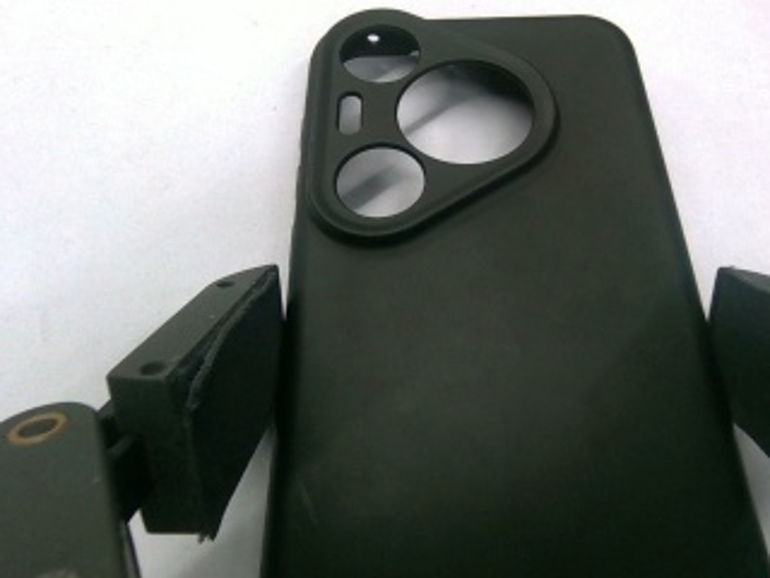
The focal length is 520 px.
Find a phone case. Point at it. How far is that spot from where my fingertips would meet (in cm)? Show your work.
Where the fingertips would meet: at (487, 298), depth ≈ 11.2 cm
Phone case: at (506, 434), depth ≈ 8.1 cm
Forward = object depth − fingertip depth = 8.1 − 11.2 = -3.1 cm
Right of the fingertips ≈ 0.0 cm
Down from the fingertips ≈ 2.1 cm
Straight-line distance = √(forward² + right² + down²) = √((-3.1)² + 0.0² + 2.1²) = 3.7 cm
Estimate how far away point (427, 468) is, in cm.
8.0
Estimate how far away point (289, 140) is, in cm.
12.7
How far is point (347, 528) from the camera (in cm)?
7.7
